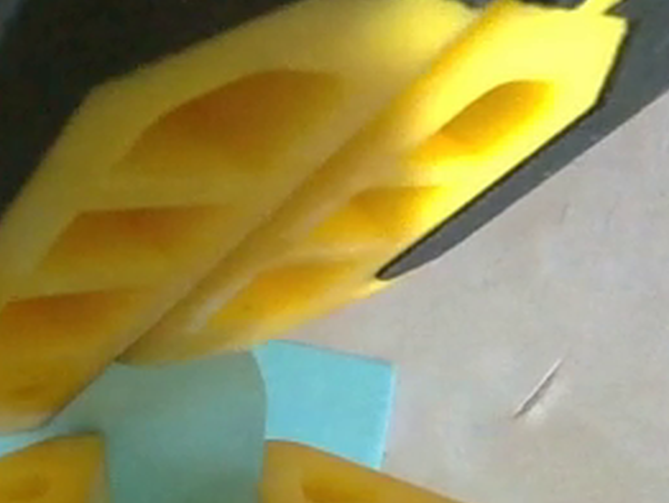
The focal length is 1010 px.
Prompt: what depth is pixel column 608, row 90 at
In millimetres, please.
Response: about 71 millimetres

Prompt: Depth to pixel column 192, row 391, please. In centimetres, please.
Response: about 9.4 centimetres

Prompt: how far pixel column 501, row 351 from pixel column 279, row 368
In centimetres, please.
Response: about 2.9 centimetres

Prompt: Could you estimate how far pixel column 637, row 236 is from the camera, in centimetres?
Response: about 14.4 centimetres

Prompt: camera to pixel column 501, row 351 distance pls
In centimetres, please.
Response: about 14.0 centimetres

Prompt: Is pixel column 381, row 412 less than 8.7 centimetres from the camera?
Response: no

